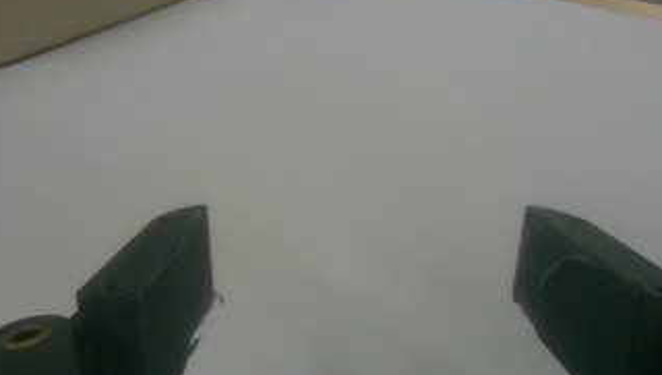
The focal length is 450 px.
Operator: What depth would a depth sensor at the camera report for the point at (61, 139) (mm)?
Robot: 278 millimetres.
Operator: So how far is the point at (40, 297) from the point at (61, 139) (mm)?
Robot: 125 millimetres.
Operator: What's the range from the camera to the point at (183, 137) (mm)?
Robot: 272 millimetres.
